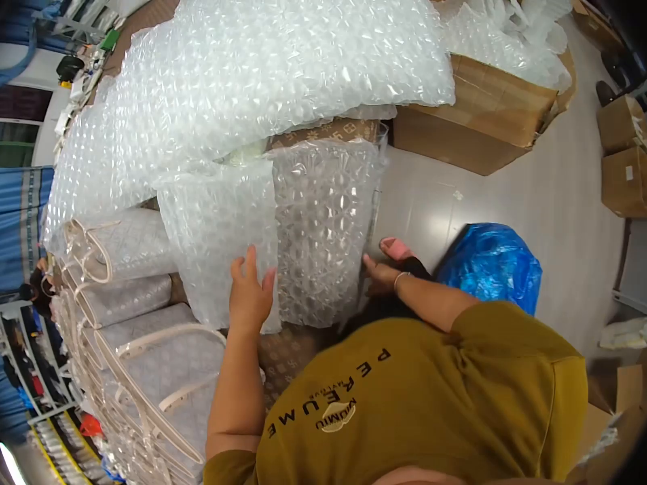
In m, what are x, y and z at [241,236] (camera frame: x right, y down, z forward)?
(-0.147, -0.011, 0.431)

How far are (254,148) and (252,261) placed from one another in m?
0.225

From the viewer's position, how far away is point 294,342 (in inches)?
19.28

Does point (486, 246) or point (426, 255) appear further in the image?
point (426, 255)

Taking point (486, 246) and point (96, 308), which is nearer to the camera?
point (96, 308)

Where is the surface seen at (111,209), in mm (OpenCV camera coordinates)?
(-451, -75, 387)

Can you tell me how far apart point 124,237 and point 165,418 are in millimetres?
335

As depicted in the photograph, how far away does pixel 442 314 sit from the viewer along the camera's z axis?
1.166ft

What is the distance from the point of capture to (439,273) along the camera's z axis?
1024 millimetres

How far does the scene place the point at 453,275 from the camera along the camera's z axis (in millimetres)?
952

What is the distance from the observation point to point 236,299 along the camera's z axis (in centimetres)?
39.3

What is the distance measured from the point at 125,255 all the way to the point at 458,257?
3.705 feet

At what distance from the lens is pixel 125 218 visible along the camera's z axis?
39.9 cm

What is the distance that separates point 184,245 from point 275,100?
0.295m

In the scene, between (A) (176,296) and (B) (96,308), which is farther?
(A) (176,296)

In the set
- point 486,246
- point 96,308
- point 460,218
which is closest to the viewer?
point 96,308

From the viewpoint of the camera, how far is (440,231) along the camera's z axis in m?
1.126

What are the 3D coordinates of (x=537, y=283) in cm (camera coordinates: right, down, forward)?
(102.4, 18.7, 84.2)

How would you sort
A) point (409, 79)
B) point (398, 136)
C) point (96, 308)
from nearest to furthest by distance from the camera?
point (409, 79) → point (96, 308) → point (398, 136)

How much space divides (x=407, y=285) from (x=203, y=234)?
1.301 feet

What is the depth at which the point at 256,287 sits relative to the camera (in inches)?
15.80

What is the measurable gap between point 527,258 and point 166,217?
47.83 inches

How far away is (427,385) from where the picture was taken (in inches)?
6.86
